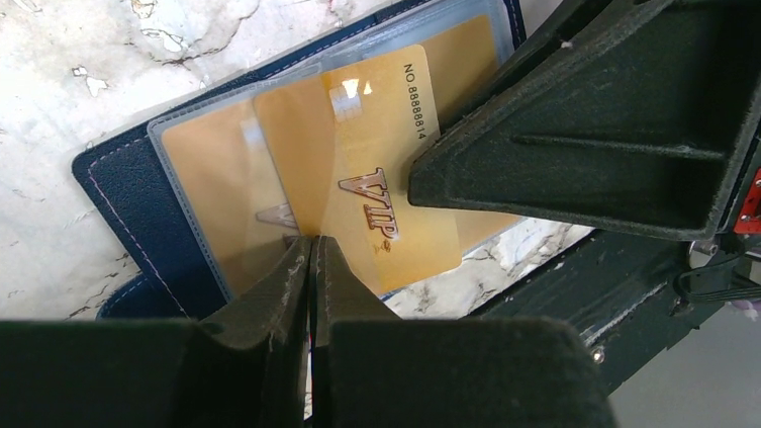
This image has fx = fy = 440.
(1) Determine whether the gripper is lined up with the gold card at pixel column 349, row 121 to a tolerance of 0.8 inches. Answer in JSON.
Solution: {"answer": false}
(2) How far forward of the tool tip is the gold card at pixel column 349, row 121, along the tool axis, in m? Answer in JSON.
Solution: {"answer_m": 0.026}
